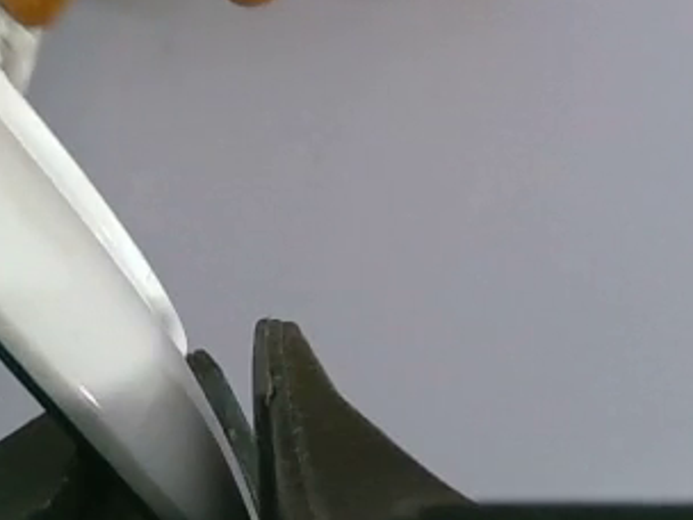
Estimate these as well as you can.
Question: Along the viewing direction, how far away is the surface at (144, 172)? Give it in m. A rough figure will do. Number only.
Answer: 0.63

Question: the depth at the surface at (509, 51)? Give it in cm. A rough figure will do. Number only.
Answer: 59

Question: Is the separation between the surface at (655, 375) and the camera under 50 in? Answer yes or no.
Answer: Yes.

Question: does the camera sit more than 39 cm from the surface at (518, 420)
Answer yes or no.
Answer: Yes.

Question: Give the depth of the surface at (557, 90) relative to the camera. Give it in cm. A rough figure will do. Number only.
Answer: 58

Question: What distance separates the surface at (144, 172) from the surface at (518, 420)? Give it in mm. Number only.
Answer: 302

